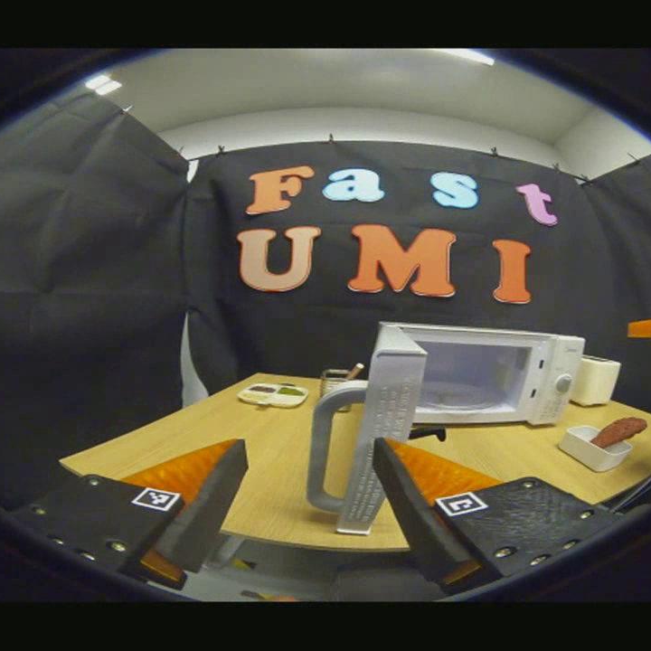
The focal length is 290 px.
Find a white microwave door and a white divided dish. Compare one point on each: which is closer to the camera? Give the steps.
White microwave door: at (385, 424), depth ≈ 18.8 cm
White divided dish: at (269, 394), depth ≈ 74.1 cm
Depths: 18.8 < 74.1
Closer: white microwave door
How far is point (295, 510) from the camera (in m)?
0.294
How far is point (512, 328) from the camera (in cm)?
90.6
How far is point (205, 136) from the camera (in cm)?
140.7
